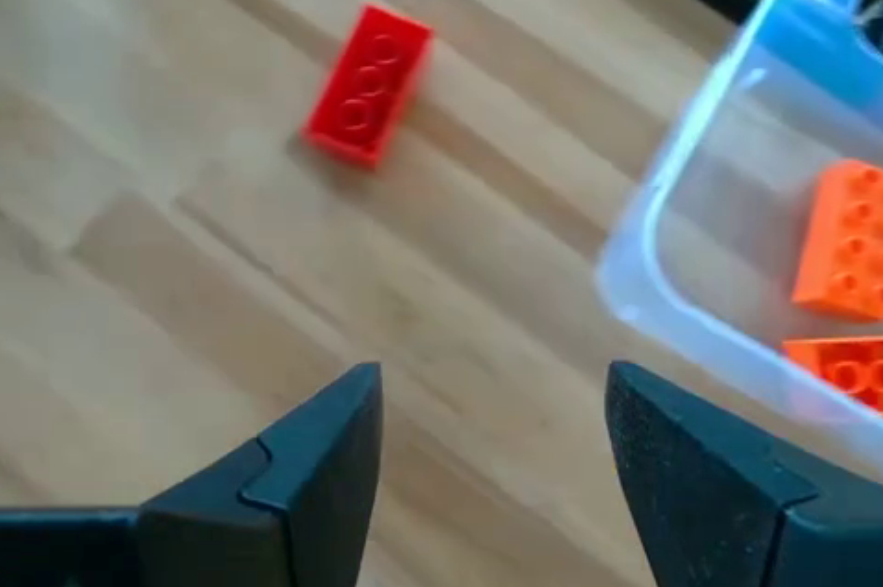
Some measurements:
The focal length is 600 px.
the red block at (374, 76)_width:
34 mm
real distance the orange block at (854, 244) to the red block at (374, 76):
217 mm
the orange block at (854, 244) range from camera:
253 mm
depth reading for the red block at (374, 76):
253 mm
